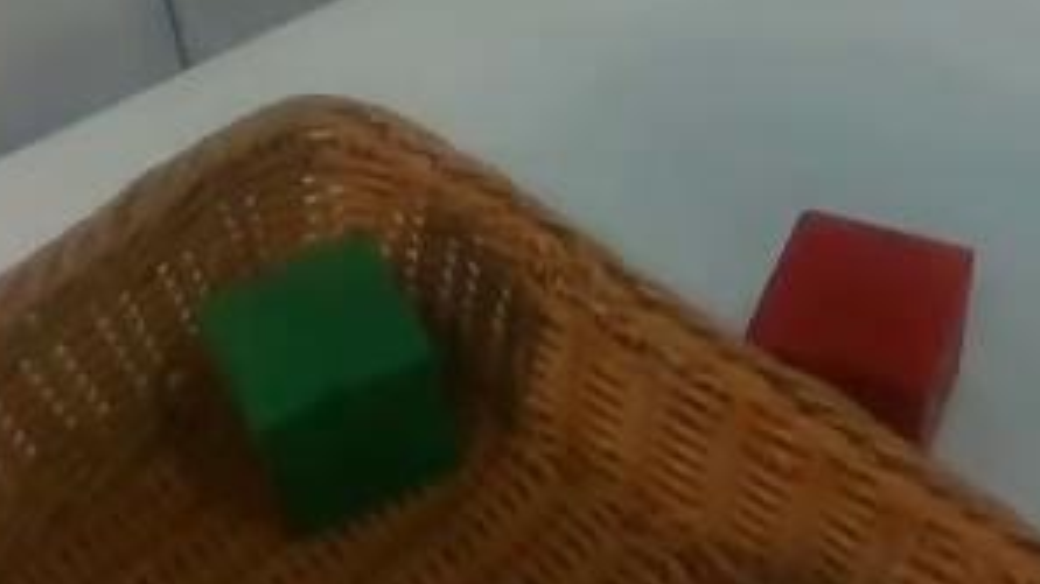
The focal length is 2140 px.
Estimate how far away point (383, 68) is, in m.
0.70
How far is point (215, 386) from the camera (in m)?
0.60
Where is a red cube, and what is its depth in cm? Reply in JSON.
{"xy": [863, 316], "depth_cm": 55.0}
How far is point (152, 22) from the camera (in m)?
0.72
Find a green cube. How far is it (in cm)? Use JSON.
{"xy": [323, 382], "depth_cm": 52.7}
